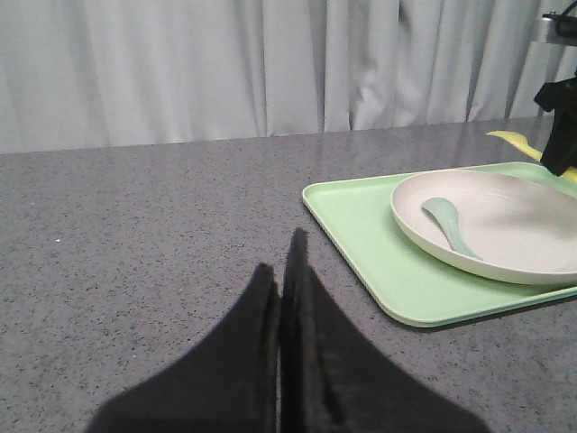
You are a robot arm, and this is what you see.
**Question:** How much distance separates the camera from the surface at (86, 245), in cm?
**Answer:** 46.0 centimetres

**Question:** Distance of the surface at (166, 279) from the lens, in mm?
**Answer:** 412 millimetres

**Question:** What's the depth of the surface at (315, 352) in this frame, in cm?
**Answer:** 7.7 centimetres

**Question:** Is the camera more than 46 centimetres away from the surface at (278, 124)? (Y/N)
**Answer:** Y

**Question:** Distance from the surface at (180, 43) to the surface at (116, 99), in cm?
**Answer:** 13.3 centimetres

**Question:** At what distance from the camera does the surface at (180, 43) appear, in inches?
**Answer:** 27.1 inches

